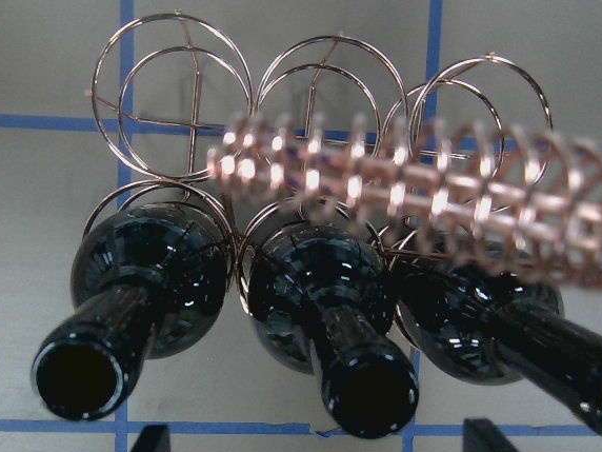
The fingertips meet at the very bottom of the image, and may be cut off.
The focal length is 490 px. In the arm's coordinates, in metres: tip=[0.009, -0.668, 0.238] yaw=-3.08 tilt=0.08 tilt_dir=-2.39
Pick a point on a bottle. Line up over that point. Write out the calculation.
Bottle: pixel (149, 273)
Spot straight below the gripper: (293, 367)
Gap right in the image ≈ -0.059 m
Gap up in the image ≈ 0.051 m
Image right, in the arm's axes = (cos(yaw), sin(yaw)) = (cos(-3.08), sin(-3.08)) = (-0.998, -0.062)
Image up, in the arm's axes = (-sin(yaw), cos(yaw)) = (0.062, -0.998)
Move = gap right × image right + gap up × image up = -0.059 × (-0.998, -0.062) + 0.051 × (0.062, -0.998) = (0.062, -0.047) m
Goal = tip + move = (0.009, -0.668) + (0.062, -0.047) = (0.071, -0.715) m
Length of the move = √(0.062² + (-0.047)²) = 0.078 m
Lined up to begin with (within 0.02 m)? 0.078 ≥ 0.02, so no
